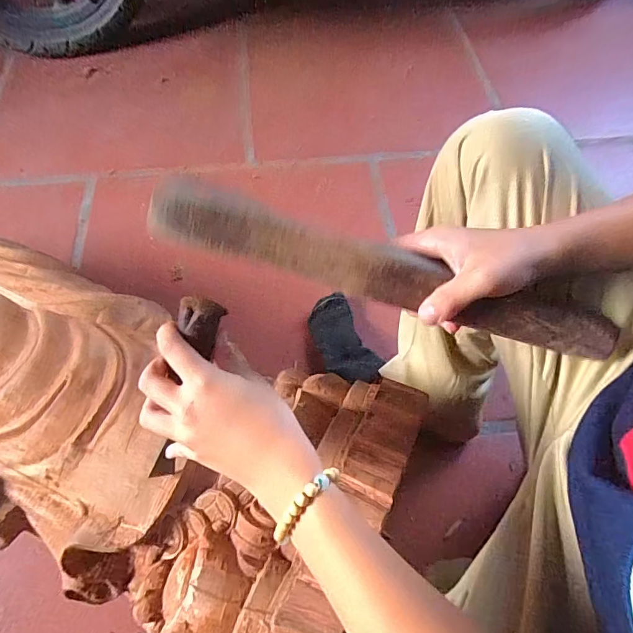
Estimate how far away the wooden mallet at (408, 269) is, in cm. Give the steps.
Opposite edges: (150, 198), (615, 343)
Physical size ≈ 32.3 cm
Size in the image = √((615 − 150)² + (343 − 198)²) = 487 px
Focal length ≈ 430 px
Depth = focal length × physical size ÷ size in the image = 430 × 32.3 ÷ 487 = 28.5 cm
